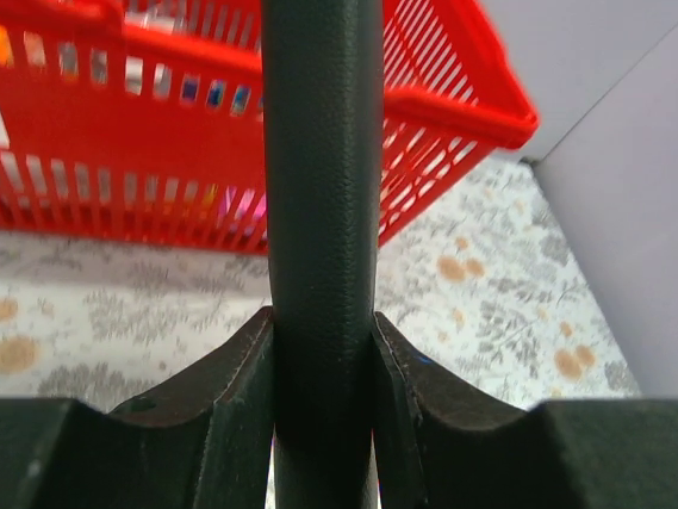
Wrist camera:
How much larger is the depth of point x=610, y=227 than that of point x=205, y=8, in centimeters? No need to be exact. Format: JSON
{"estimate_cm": 20}
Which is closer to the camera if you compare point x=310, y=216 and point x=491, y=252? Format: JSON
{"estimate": "point x=310, y=216"}
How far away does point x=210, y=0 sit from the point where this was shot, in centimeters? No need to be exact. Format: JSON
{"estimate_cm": 50}
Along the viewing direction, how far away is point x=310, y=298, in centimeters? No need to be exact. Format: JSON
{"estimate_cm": 12}
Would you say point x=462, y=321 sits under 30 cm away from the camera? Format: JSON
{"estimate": false}
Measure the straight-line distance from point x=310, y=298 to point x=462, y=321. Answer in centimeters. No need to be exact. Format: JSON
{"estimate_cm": 45}
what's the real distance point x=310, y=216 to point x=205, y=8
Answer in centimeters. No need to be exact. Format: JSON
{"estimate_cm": 49}
